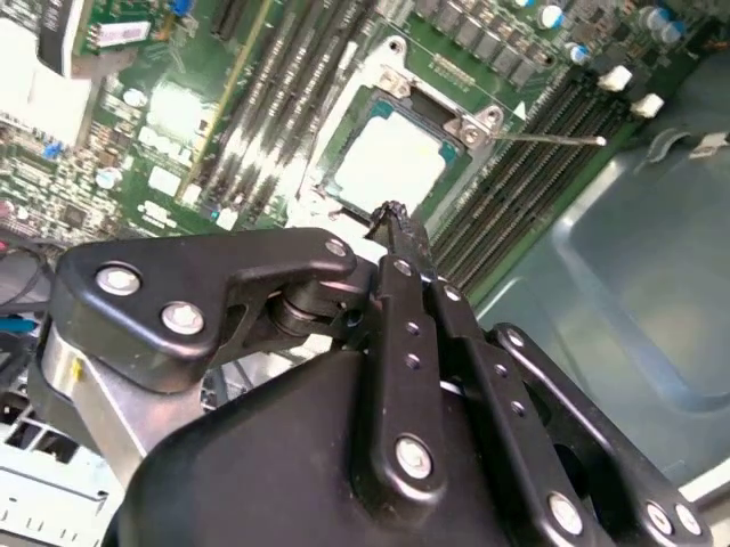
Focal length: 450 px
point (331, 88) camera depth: 20.9 centimeters.
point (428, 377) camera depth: 8.3 centimeters.
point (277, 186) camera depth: 23.3 centimeters.
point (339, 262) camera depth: 11.3 centimeters.
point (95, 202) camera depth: 24.1 centimeters.
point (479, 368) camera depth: 9.6 centimeters.
